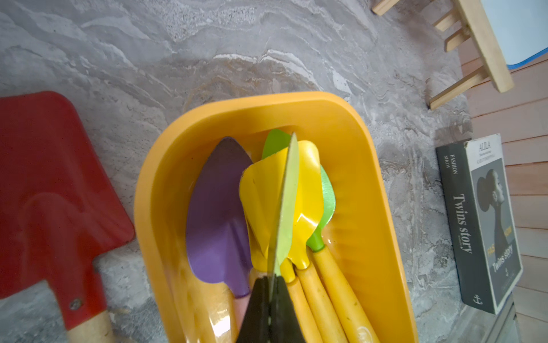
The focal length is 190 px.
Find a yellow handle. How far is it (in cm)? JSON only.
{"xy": [358, 329], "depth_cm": 16.8}
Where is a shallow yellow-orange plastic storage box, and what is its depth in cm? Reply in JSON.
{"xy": [316, 115], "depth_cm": 14.7}
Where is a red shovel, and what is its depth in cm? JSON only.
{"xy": [65, 220], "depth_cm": 10.8}
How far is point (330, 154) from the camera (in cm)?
18.4
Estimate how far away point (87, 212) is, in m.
0.113
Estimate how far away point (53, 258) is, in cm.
10.3
